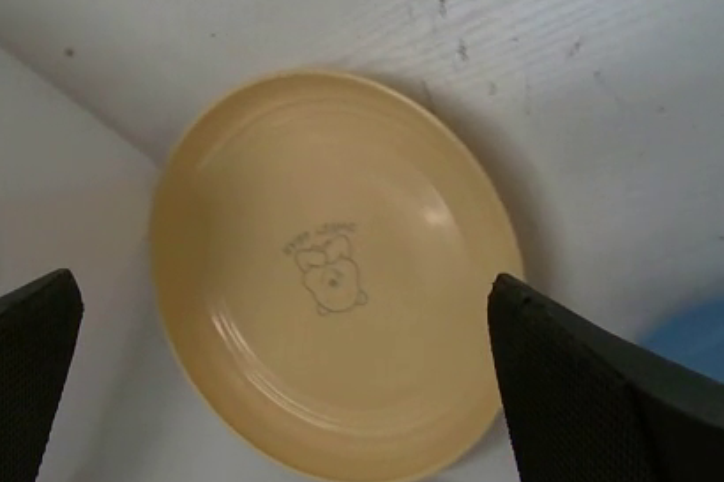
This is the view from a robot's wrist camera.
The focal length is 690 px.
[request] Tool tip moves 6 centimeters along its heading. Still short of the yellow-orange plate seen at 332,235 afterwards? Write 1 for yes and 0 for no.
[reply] 1
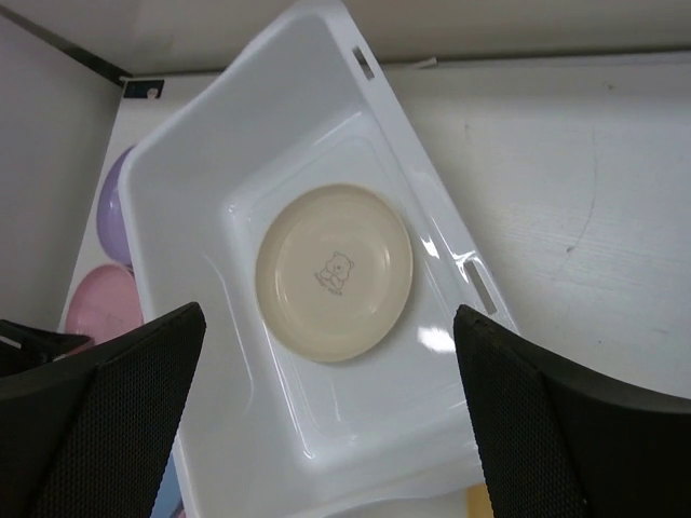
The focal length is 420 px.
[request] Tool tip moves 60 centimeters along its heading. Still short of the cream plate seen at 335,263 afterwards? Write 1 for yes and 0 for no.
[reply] 0
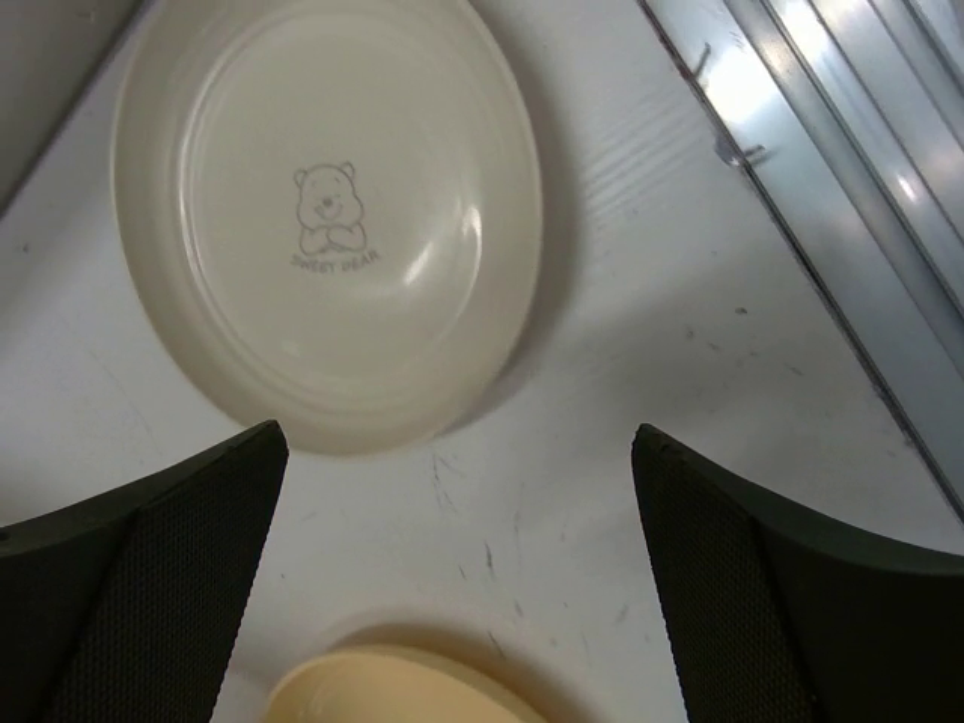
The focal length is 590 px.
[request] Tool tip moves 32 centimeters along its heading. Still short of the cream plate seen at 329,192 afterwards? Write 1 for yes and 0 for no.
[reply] 0
